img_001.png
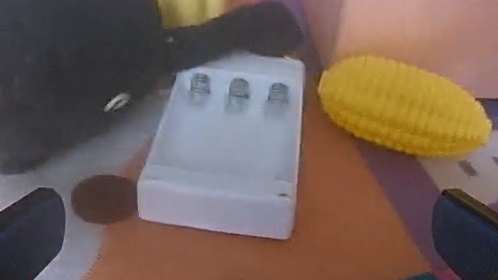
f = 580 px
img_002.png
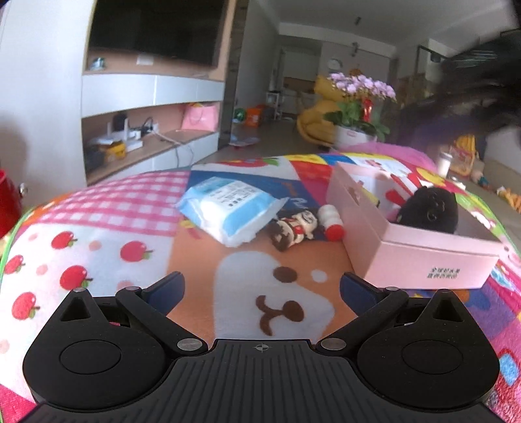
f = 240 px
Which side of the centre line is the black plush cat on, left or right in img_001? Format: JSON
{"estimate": "left"}
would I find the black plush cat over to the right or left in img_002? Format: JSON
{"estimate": "right"}
